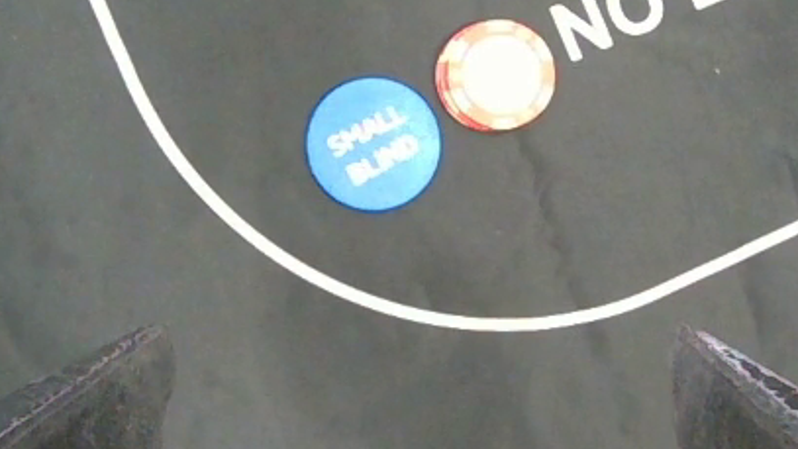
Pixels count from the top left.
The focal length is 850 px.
Prompt: Planning a pinch grasp on the blue disc: how wide is it?
Response: around 4.8 centimetres

Prompt: What is the distance between the camera and the blue disc?
Response: around 30.7 centimetres

